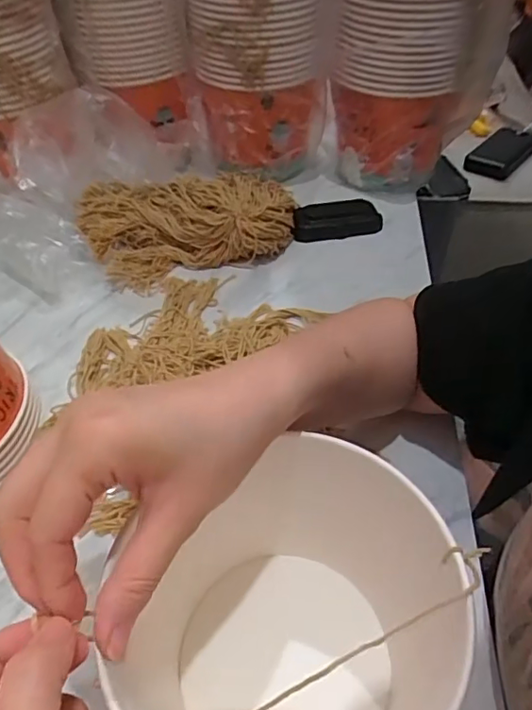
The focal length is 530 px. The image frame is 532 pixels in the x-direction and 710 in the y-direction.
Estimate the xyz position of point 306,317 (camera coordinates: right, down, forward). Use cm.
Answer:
(4.1, -3.8, 55.0)

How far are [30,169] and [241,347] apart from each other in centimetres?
32.5

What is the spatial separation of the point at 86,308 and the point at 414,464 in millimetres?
369

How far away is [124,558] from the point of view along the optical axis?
0.22 meters

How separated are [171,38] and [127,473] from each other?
591 mm

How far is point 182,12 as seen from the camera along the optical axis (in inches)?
24.03

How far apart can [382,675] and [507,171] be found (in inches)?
31.09

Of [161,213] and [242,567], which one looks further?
[161,213]

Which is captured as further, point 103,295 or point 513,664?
point 103,295

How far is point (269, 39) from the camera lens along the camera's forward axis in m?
0.59

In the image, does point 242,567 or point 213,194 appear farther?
point 213,194

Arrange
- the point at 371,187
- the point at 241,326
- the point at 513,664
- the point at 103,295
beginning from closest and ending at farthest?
the point at 513,664 → the point at 241,326 → the point at 103,295 → the point at 371,187

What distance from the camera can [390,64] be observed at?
26.17 inches

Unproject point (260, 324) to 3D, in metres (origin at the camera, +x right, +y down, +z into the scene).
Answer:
(-0.005, -0.030, 0.523)

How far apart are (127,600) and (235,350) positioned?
0.28 m

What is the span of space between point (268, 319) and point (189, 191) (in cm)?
19.7

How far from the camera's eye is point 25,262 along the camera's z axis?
0.57 metres

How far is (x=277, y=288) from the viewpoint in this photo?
22.85 inches

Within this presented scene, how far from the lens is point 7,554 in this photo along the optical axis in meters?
0.22

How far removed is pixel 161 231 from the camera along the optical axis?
2.017ft

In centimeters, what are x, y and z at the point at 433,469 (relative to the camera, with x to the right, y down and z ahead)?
(13.5, 9.2, 43.0)

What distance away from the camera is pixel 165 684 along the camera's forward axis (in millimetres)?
325

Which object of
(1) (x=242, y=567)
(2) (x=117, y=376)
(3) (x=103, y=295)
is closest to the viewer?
(1) (x=242, y=567)
